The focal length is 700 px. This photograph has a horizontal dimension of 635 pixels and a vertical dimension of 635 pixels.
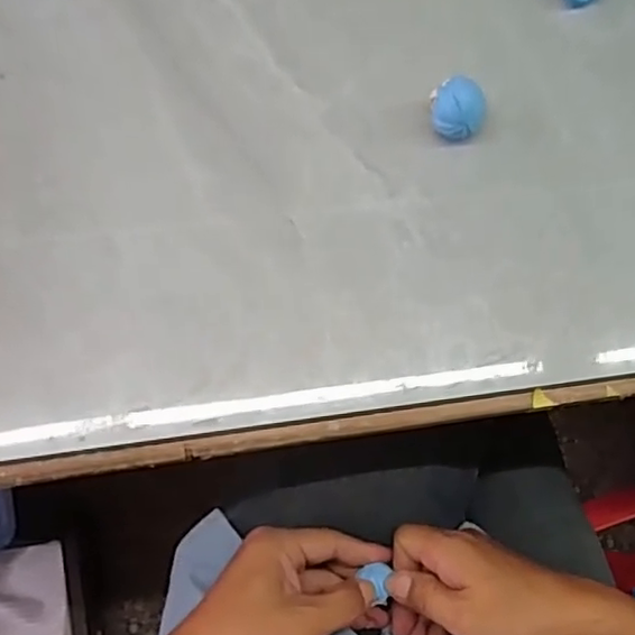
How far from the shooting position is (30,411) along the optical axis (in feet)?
1.210

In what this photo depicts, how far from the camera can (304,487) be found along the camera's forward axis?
1.487ft

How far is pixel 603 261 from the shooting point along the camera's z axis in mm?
365

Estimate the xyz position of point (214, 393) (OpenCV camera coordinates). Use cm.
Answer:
(-4.8, 4.0, 36.4)

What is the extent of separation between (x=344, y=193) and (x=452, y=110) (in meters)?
0.068

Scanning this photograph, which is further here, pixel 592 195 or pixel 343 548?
pixel 343 548

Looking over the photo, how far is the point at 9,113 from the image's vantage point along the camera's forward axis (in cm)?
40.7

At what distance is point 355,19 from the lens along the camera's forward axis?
1.340ft

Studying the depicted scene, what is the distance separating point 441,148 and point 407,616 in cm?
28.7

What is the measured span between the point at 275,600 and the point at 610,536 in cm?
80.8

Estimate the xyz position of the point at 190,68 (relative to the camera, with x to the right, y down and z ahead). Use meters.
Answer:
(-0.058, -0.120, 0.409)

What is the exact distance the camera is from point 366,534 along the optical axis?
17.52 inches

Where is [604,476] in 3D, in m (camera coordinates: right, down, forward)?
(0.456, 0.249, 1.024)

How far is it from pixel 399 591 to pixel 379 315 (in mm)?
178

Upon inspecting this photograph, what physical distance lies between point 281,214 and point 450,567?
0.722 feet

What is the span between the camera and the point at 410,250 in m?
0.376

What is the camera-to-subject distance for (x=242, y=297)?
0.374m

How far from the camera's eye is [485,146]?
38.4 cm
